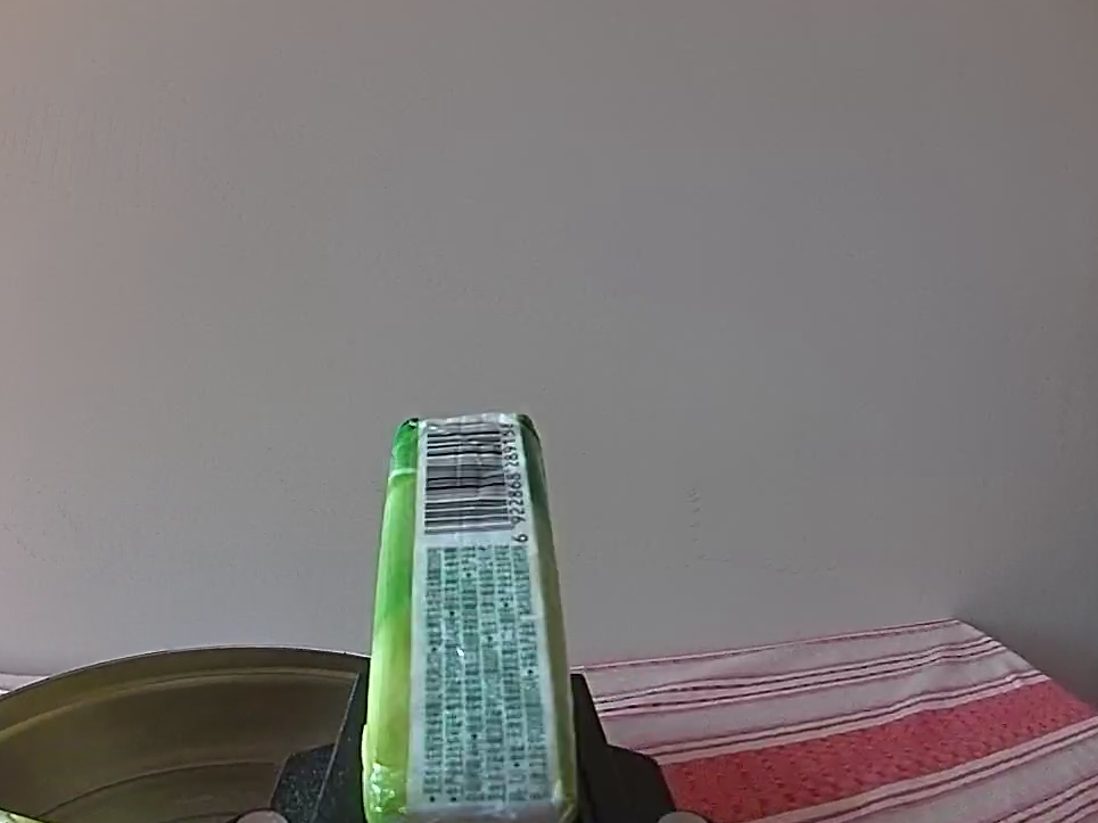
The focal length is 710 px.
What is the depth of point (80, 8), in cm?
25.9
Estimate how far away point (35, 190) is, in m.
0.287
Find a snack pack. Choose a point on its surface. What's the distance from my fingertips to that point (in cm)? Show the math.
Where the fingertips would meet: pixel (462, 708), depth ≈ 12.9 cm
Snack pack: pixel (465, 739), depth ≈ 8.7 cm
Forward = object depth − fingertip depth = 8.7 − 12.9 = -4.2 cm
Right of the fingertips ≈ 0.0 cm
Down from the fingertips ≈ -0.8 cm
Distance = √(forward² + right² + down²) = √((-4.2)² + 0.0² + (-0.8)²) = 4.3 cm
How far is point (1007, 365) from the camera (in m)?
0.337
